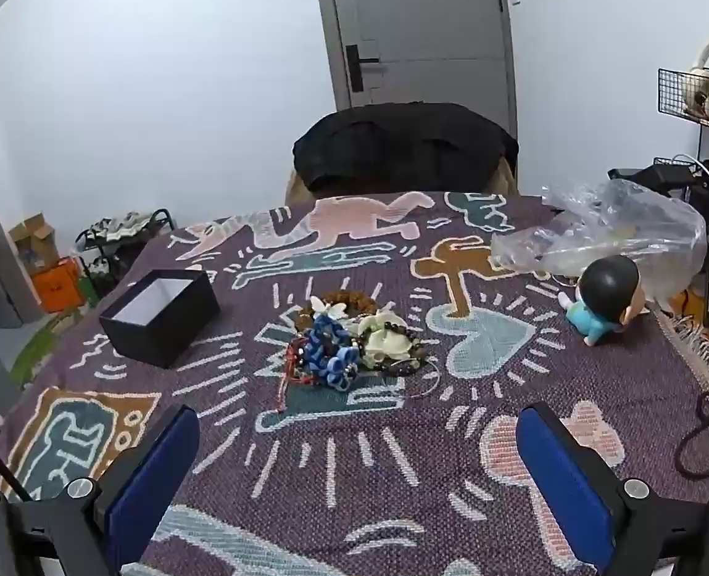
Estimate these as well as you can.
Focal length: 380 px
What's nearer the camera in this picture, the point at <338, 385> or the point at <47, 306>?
the point at <338, 385>
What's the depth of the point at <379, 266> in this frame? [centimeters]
49.8 cm
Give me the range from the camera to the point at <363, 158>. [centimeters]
78.4 cm
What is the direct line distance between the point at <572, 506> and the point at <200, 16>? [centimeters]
205.8 cm
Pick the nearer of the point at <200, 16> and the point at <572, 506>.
the point at <572, 506>
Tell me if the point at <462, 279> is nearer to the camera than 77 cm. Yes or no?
yes
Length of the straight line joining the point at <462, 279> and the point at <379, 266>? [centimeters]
11.3 cm
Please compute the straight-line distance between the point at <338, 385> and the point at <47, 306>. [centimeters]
284.9 cm
